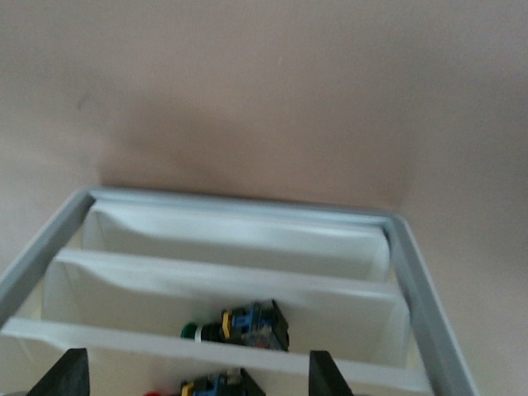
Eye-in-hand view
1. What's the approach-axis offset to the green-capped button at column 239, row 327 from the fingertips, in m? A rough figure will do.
0.10
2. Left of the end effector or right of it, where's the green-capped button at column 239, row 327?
right
